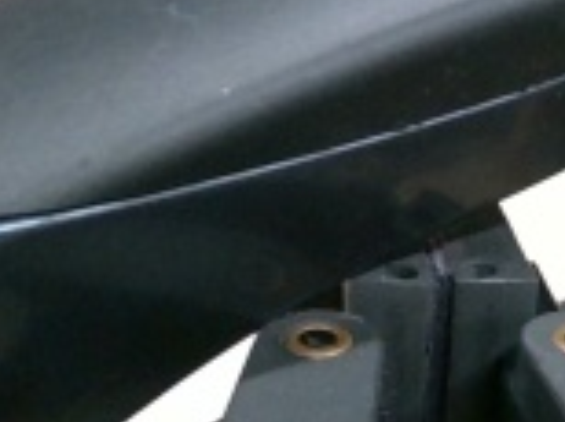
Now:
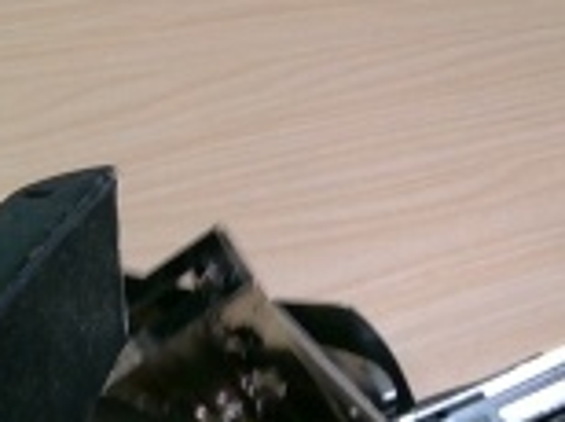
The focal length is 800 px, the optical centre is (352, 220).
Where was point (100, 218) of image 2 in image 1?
on the gripper
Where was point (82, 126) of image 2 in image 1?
out of view
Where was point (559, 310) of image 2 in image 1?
out of view
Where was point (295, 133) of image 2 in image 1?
out of view
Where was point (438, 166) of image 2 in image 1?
out of view
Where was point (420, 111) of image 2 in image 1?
out of view
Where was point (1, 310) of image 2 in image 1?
on the gripper
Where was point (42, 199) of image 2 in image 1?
on the gripper
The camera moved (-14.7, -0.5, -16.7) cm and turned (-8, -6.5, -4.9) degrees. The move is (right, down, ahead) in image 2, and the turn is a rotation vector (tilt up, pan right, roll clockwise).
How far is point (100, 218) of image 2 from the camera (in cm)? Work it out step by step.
Same point in image 1: it moves with the camera, so can't triangulate
Depth ≈ 9.4 cm
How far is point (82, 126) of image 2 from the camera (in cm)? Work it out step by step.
Same point in image 1: out of view, so can't triangulate
Depth ≈ 35.2 cm
